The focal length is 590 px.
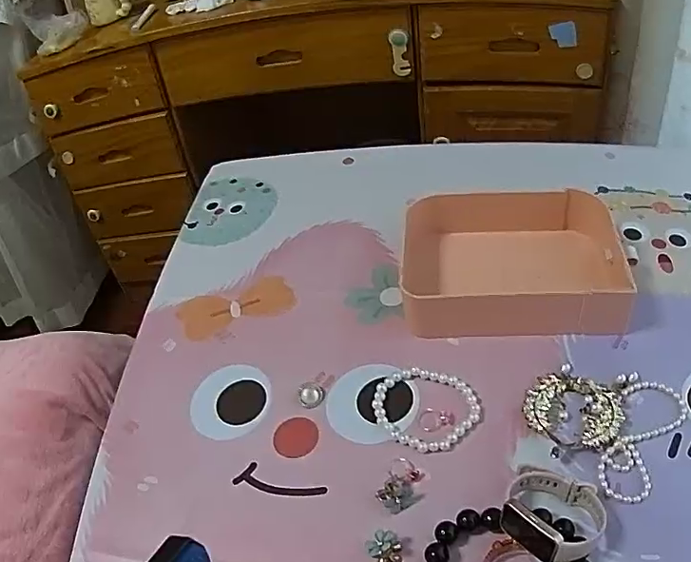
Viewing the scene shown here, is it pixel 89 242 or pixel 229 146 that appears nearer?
pixel 229 146

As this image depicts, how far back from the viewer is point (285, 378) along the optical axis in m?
0.451

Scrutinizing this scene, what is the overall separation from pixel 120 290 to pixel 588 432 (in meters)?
1.457

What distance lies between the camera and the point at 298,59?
1027 mm

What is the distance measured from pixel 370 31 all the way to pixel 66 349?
703 millimetres

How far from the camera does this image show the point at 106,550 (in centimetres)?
37.0

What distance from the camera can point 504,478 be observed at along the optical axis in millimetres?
358

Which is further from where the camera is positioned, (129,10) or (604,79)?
(129,10)

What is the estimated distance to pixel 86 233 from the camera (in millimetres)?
1462

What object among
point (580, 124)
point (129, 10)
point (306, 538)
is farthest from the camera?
point (129, 10)

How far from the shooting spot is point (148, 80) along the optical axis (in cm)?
108.3

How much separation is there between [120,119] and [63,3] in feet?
1.410

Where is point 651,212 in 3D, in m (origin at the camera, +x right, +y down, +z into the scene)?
(0.300, -0.078, 0.527)

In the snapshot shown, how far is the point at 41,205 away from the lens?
130.3 cm

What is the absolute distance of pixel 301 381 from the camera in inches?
17.57

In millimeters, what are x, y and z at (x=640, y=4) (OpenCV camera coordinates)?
(457, -484, 810)

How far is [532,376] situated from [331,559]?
197mm

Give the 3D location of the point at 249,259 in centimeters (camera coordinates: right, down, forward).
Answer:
(-9.3, -2.2, 56.3)

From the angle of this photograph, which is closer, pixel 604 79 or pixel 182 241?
pixel 182 241

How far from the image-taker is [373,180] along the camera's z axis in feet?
2.051

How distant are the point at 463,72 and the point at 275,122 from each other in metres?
0.622

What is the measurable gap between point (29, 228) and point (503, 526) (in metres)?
1.332

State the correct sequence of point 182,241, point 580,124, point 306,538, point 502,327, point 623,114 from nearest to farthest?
point 306,538 < point 502,327 < point 182,241 < point 623,114 < point 580,124
